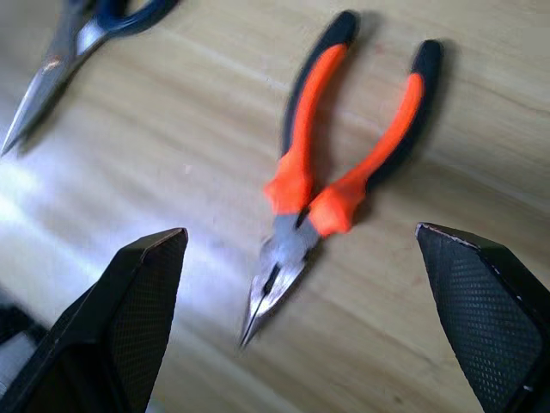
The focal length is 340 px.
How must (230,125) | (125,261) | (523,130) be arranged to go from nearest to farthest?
(125,261), (523,130), (230,125)

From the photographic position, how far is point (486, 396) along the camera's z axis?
0.230ft

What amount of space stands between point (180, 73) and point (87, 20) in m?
0.068

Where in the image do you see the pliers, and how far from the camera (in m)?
(343, 181), 0.148 m

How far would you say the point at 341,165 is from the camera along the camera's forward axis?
15.9 centimetres

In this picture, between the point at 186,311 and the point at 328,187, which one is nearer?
the point at 328,187

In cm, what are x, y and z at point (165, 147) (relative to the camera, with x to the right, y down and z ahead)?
(-5.8, -3.2, 18.8)

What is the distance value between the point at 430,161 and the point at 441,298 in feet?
0.259

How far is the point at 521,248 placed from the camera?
0.142 m

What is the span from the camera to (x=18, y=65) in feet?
0.695

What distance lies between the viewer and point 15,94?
0.702 ft

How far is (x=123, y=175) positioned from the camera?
0.196 m

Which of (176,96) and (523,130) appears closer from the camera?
(523,130)

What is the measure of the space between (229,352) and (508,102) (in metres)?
0.178

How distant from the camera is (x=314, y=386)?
170mm

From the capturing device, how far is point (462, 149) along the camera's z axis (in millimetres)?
146

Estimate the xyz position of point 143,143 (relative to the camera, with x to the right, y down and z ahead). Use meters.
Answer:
(-0.072, -0.035, 0.191)

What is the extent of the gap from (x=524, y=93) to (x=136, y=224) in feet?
0.654
